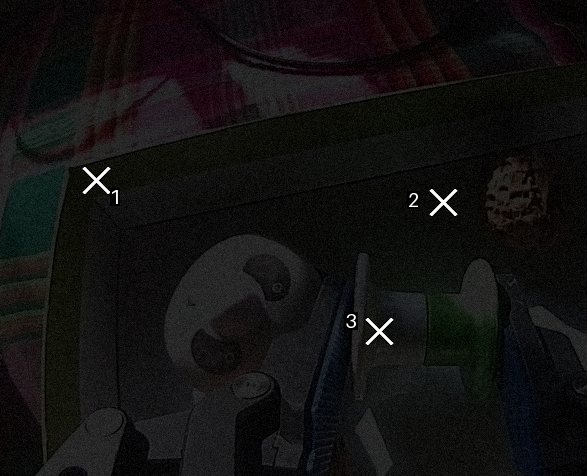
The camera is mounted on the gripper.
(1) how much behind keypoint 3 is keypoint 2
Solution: 4.2 centimeters
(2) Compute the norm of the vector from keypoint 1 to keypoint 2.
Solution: 10.4 centimeters
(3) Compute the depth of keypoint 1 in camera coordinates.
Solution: 13.9 centimeters
